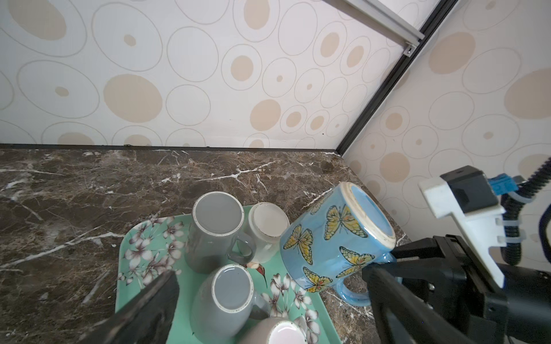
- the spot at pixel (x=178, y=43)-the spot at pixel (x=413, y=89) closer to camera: the spot at pixel (x=178, y=43)
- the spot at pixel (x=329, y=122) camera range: 748mm
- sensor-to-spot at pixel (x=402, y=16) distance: 545mm
